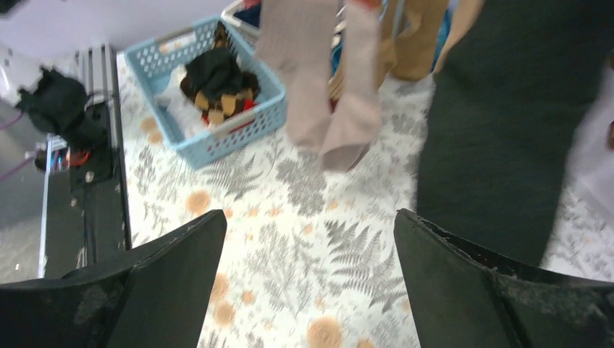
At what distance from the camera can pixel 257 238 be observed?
491 mm

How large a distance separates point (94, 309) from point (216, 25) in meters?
0.71

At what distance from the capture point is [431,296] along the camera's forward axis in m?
0.10

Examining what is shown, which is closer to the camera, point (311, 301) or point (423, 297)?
point (423, 297)

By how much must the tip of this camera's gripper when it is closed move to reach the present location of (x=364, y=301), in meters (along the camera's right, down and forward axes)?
(0.077, 0.155, 0.289)

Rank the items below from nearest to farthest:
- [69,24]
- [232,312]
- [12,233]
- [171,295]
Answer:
[171,295] < [232,312] < [12,233] < [69,24]

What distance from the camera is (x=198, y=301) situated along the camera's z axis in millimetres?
116

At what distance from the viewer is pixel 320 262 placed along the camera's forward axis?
46.8 centimetres

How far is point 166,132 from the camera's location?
1.685 ft

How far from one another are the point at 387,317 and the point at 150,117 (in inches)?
22.41

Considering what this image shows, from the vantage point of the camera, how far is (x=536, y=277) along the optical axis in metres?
0.07

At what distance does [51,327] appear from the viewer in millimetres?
55

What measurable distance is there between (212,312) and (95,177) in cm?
32.5

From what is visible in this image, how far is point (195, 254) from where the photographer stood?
4.42 inches

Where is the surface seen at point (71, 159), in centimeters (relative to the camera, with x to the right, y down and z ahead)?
(-43.7, -3.4, 56.8)

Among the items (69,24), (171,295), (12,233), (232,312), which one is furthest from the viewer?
(69,24)

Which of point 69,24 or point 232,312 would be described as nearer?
point 232,312

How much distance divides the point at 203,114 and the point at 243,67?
0.15 meters

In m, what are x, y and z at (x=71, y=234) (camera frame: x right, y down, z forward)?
(-0.386, 0.092, 0.500)

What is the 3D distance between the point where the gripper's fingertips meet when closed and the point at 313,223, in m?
0.36

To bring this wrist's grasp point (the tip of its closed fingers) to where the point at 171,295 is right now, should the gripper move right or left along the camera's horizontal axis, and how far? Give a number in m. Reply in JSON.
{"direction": "left", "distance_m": 0.041}

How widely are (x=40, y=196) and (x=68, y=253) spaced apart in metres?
0.14

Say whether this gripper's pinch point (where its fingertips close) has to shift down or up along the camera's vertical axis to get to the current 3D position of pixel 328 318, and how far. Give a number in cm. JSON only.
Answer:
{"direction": "down", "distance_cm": 17.5}

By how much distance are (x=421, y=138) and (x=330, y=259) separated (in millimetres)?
282

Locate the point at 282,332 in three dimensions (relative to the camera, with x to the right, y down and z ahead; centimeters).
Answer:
(-3.7, 20.9, 42.2)

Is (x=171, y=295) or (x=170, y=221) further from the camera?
(x=170, y=221)

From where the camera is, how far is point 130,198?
1.759 ft
